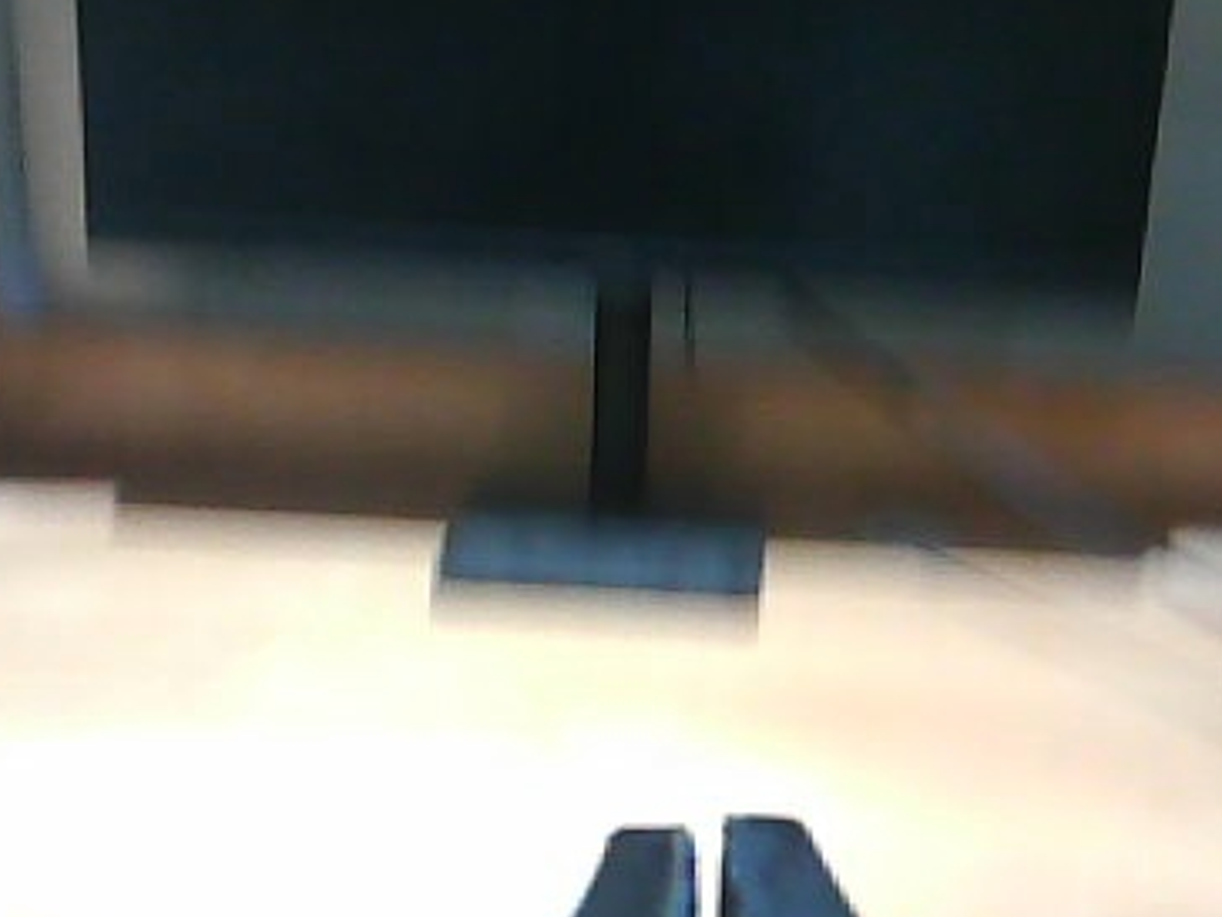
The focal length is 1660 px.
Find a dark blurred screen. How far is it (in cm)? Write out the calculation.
Position in the image: (605, 15)
Edges: (82, 47), (1166, 47)
Apparent size = 1166 - 82 = 1084 px
Real size ~ 56.1 cm
Depth = focal length * real size / apparent size = 1660 * 56.1 / 1084 = 85.9 cm
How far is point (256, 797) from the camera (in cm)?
67.3
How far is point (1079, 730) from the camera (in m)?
0.809
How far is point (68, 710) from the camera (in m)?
0.733
